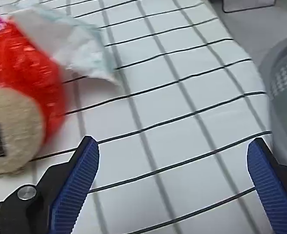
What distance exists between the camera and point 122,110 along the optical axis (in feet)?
0.746

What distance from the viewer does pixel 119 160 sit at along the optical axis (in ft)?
0.656

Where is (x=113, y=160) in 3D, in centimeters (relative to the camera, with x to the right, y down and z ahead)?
(-2.3, 3.3, 20.1)

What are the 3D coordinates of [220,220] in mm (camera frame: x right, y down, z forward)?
(49, 71, 163)

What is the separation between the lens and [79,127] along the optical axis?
22.2 cm

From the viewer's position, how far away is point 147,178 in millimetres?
188

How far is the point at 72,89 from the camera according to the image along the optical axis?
0.814 ft

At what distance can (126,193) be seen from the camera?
0.184m

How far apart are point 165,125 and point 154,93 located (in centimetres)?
3.5

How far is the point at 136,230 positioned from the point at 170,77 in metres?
0.139

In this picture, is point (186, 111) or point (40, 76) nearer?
point (40, 76)

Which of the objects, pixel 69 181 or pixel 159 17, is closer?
pixel 69 181

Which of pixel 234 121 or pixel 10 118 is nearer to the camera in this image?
pixel 10 118

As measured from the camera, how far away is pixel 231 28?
141.4 centimetres

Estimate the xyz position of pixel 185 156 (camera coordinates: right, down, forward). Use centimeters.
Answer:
(3.1, 3.0, 19.5)

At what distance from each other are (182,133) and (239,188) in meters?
0.062

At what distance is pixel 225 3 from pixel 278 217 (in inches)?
64.96

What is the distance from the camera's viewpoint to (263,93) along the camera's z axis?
0.225 m

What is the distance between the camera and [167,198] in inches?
7.00

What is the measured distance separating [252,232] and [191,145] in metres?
0.080

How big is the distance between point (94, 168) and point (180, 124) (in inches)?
4.28

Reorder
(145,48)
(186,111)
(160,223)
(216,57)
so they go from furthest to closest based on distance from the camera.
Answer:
(145,48)
(216,57)
(186,111)
(160,223)

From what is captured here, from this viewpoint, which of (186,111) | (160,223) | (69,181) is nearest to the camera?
(69,181)
